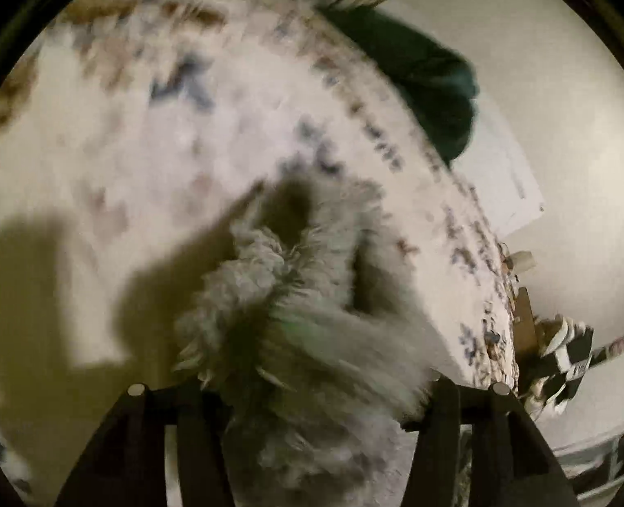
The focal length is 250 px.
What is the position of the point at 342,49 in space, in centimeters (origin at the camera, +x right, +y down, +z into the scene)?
(8.3, -57.0, 52.6)

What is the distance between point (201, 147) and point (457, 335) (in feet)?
1.139

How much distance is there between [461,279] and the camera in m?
0.378

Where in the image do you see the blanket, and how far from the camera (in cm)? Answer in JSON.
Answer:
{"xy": [130, 147], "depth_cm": 10.6}

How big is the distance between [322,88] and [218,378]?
35.8cm

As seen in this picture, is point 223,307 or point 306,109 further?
point 306,109

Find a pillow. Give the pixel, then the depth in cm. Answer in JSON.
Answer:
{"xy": [428, 74], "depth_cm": 63.3}

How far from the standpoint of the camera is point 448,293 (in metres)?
0.308

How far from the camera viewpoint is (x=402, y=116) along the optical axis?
57.5 cm

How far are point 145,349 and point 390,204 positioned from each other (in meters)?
0.273

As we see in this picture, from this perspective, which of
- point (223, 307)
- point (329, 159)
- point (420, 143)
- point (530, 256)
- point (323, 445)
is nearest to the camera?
point (323, 445)

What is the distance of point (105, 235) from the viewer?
0.283 ft

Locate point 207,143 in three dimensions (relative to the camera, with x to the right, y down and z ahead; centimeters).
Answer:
(-6.8, -7.2, 14.3)

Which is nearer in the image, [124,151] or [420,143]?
[124,151]

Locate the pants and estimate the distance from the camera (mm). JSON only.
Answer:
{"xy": [290, 310], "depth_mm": 87}

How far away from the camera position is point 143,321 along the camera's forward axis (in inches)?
3.46

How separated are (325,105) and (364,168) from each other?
9.9 cm

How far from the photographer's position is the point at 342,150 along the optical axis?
255 millimetres

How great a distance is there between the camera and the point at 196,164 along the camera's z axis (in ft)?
0.434

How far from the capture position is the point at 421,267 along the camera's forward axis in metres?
0.276
